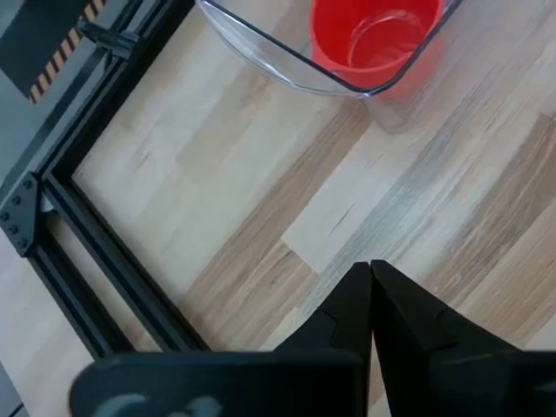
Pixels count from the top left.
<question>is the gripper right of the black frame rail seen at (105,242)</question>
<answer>Yep</answer>
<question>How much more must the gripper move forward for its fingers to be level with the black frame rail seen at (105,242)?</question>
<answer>About 8.0 inches along the axis.</answer>
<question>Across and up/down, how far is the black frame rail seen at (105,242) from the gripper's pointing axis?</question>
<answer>Shift 8.4 inches left and 3.3 inches down.</answer>
